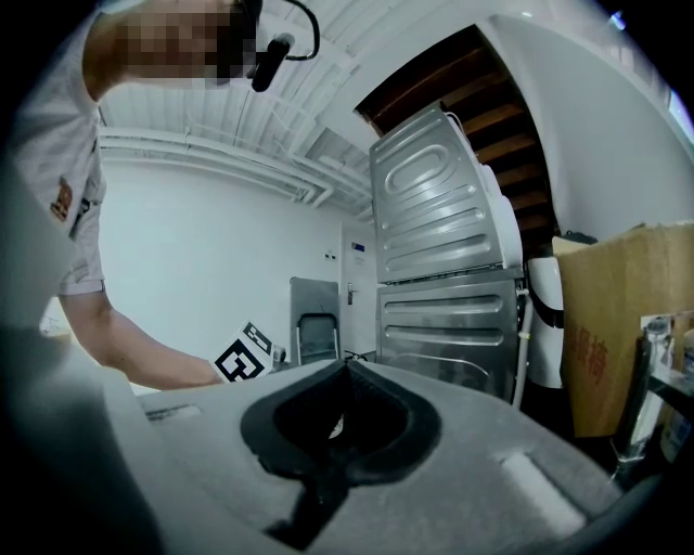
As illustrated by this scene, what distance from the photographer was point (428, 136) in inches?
21.21

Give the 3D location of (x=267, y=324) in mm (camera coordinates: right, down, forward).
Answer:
(-899, 524, 1669)

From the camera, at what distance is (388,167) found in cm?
70.8

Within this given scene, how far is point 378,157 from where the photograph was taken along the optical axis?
0.76 metres

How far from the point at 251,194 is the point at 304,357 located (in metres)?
2.06

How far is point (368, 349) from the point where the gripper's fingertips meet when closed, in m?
2.65

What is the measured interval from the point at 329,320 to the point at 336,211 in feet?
5.53

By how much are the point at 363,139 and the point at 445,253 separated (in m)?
1.55

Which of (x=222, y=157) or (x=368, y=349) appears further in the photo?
(x=368, y=349)

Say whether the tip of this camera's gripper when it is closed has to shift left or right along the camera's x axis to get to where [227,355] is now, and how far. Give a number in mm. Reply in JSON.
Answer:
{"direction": "left", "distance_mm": 143}

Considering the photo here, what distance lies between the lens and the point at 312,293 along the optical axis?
1890mm

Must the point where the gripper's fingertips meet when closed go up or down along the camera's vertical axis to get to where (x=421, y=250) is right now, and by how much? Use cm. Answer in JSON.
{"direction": "up", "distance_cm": 14.9}

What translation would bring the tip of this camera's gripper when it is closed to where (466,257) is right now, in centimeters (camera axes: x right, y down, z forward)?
(36.6, -11.4, 32.6)

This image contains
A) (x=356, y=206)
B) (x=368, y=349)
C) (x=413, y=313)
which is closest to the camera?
(x=413, y=313)

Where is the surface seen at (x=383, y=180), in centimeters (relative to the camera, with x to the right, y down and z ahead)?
(17.2, -47.8, 72.8)

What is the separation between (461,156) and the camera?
1.449 feet

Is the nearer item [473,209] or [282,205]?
[473,209]

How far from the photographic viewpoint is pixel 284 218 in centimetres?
197.9

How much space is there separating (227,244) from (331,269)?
53.09 inches

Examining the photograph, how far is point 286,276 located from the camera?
1.89 meters

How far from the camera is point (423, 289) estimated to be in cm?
53.8

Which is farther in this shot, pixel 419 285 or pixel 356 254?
pixel 356 254

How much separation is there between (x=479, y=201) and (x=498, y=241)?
143 millimetres

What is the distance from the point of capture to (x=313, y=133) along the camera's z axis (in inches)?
49.79

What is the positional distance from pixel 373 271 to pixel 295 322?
161.5 centimetres

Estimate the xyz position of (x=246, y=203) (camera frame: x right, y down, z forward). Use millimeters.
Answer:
(-1232, -900, 1699)

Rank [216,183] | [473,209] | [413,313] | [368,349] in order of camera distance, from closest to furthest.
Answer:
[473,209], [413,313], [216,183], [368,349]
